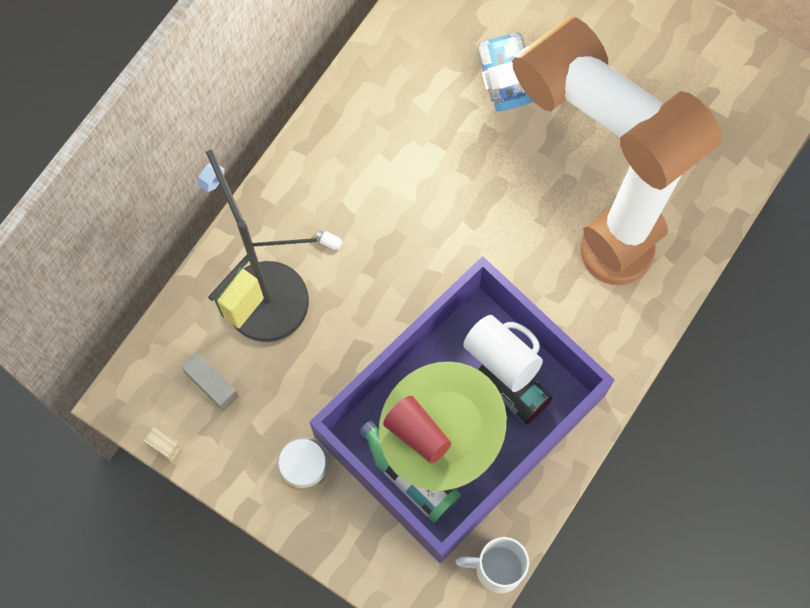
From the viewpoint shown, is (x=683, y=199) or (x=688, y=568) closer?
(x=683, y=199)

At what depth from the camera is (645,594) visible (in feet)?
9.47

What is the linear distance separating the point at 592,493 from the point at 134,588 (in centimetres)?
97.7

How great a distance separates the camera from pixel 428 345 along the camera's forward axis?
7.874 ft

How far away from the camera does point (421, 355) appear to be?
2395mm

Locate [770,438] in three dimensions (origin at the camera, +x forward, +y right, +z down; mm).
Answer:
(2982, 783, 287)

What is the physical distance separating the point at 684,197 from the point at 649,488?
2.449ft

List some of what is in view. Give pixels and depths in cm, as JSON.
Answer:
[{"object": "block", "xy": [162, 443], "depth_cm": 231.3}, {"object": "mug", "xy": [499, 564], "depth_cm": 229.1}]

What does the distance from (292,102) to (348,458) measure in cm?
81.1

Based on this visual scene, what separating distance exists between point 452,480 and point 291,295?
0.44 meters

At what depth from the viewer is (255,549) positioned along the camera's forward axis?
9.568 ft

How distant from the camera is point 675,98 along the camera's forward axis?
1958mm

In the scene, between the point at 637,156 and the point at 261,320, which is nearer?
the point at 637,156

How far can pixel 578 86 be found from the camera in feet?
6.57

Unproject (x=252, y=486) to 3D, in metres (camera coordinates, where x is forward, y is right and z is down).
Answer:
(2.333, -0.255, 0.305)

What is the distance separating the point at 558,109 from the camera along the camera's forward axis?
8.303 feet

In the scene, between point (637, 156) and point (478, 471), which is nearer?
point (637, 156)

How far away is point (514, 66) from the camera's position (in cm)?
206.2
